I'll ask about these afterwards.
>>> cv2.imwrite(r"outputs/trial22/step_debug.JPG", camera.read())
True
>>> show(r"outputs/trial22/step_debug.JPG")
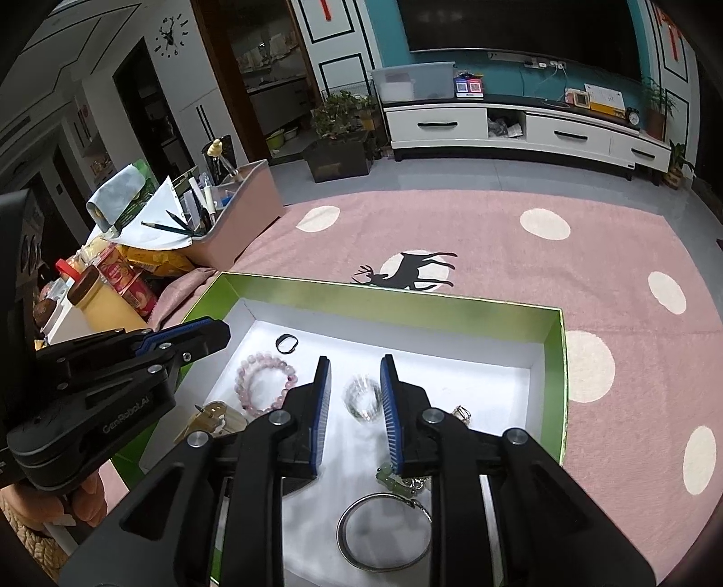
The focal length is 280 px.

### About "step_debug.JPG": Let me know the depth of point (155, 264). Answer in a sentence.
The camera is separated from point (155, 264) by 33 centimetres.

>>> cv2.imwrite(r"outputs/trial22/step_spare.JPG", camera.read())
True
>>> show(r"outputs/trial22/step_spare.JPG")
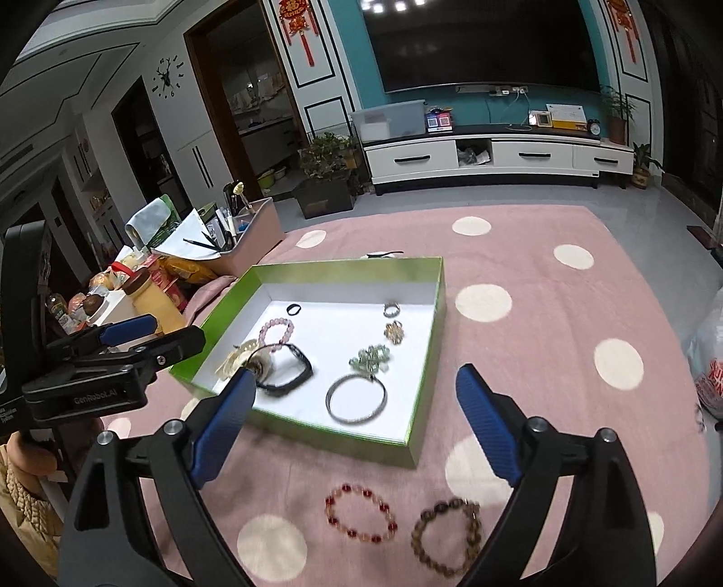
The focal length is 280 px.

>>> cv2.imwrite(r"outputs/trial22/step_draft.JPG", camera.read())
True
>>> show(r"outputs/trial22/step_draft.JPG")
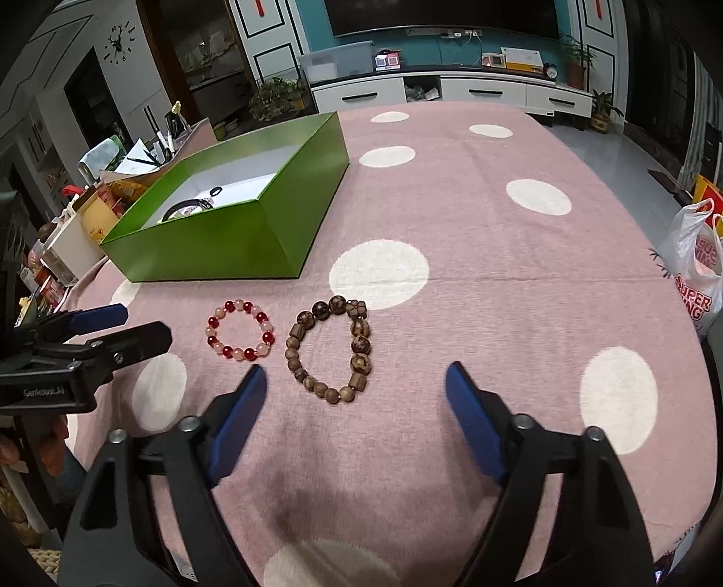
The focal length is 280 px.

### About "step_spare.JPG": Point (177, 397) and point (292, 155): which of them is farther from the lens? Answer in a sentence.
Of point (177, 397) and point (292, 155), the camera is farther from point (292, 155).

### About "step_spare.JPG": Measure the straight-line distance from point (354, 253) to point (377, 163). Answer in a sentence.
Point (377, 163) lies at a distance from point (354, 253) of about 145 centimetres.

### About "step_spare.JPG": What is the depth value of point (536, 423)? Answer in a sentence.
The distance between the camera and point (536, 423) comes out to 7 centimetres.

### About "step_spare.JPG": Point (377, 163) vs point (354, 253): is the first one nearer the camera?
no

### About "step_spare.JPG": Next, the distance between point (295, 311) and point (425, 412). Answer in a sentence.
distance from point (295, 311) to point (425, 412) is roughly 25 centimetres

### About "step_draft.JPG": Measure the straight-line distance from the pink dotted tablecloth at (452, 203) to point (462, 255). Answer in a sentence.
The segment joining the pink dotted tablecloth at (452, 203) and point (462, 255) has a length of 7 centimetres.

